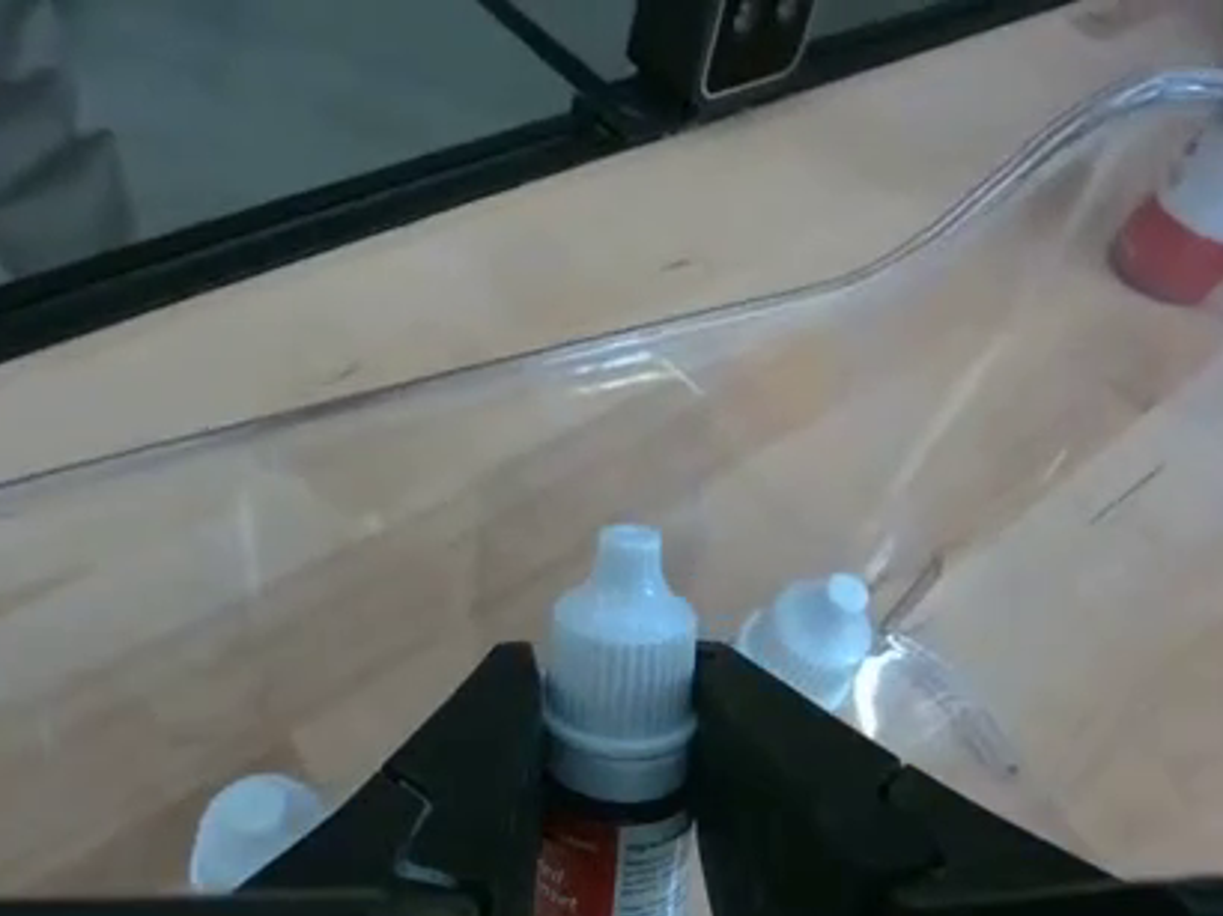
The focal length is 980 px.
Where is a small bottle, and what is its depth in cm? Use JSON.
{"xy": [618, 660], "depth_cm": 9.1}
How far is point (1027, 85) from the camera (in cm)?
33.5
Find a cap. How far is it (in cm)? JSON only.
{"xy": [803, 640], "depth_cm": 13.3}
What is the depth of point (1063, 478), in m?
0.226
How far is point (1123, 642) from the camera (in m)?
0.201
